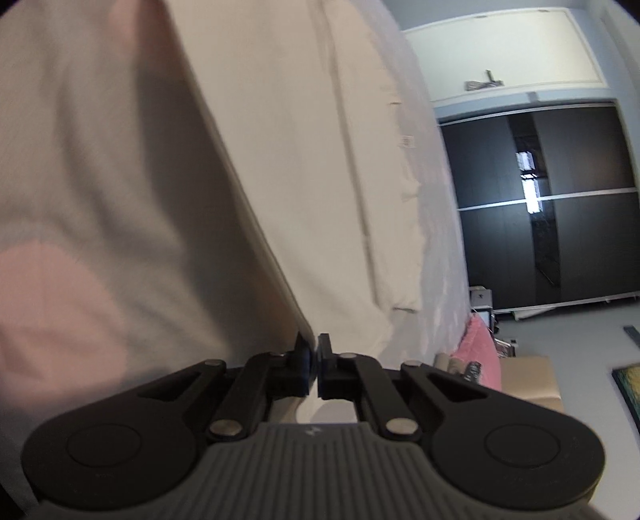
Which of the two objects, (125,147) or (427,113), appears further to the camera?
(427,113)

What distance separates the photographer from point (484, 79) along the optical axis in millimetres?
1848

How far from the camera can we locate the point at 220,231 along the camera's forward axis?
15.6cm

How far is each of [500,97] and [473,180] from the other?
0.80 metres

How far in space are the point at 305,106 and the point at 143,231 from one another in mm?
160

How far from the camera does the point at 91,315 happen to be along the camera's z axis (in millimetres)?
93

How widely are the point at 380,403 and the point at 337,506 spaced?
0.03 meters

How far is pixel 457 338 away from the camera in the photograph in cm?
101.4

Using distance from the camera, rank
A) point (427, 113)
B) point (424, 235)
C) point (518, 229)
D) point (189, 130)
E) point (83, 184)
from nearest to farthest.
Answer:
point (83, 184) → point (189, 130) → point (424, 235) → point (427, 113) → point (518, 229)

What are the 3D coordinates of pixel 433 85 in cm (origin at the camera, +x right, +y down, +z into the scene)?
(101.6, -159.7, 210.3)

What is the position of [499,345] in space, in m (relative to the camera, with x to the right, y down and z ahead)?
(1.257, 0.517, 1.750)

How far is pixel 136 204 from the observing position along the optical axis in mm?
114

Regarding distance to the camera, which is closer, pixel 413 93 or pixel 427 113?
pixel 413 93

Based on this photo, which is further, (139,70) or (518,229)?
(518,229)

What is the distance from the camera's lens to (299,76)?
20.8 centimetres

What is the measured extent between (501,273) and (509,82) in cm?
166.8

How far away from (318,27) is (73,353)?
376 millimetres

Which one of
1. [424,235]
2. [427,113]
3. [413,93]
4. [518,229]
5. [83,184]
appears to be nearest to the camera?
[83,184]

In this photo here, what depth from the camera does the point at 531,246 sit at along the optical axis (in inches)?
80.89

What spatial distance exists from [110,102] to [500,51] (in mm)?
2901

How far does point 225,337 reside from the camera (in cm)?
15.2

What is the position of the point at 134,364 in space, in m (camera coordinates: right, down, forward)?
(-0.077, 0.040, 0.107)

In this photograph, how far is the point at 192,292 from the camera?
138 mm
